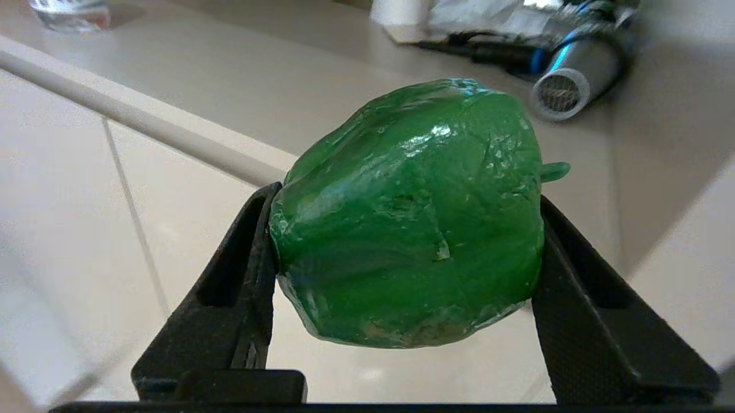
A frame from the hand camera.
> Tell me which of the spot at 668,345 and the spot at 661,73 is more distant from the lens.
spot at 661,73
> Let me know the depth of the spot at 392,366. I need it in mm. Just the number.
428
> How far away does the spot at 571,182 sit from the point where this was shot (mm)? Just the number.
318
